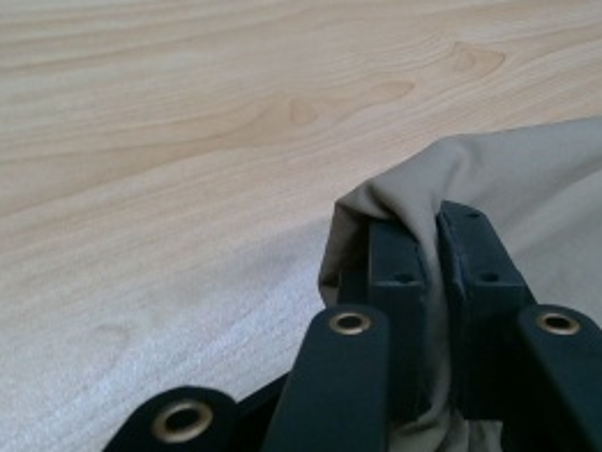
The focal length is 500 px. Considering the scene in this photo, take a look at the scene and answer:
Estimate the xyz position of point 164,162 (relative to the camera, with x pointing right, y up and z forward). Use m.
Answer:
(-0.046, 0.022, 0.179)

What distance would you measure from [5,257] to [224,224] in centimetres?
6.0

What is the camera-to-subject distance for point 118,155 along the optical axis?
0.178 metres

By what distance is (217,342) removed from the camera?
146mm

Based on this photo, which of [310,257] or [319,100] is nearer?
[310,257]

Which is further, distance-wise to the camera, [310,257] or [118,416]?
[310,257]

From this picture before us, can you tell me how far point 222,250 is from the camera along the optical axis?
0.163 m

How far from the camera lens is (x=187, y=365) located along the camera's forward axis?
0.141 meters

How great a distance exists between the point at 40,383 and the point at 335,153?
118mm

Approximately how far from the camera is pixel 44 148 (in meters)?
0.176

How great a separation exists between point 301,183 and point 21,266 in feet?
0.287

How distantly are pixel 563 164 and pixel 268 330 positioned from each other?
110 mm

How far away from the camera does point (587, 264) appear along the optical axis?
0.493ft

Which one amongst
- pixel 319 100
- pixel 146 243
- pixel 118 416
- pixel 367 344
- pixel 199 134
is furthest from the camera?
pixel 319 100

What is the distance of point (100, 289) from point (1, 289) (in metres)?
0.024

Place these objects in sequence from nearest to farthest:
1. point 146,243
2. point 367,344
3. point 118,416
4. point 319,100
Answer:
point 367,344 < point 118,416 < point 146,243 < point 319,100

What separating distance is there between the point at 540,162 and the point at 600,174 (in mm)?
29

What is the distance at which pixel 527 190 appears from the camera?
15.1 cm

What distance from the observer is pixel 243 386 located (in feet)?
0.458

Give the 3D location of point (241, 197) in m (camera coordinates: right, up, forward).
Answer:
(-0.020, 0.010, 0.176)

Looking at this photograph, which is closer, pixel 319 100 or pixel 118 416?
pixel 118 416

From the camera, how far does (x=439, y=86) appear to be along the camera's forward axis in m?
0.228

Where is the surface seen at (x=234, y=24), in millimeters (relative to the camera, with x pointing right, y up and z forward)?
(-29, 91, 229)
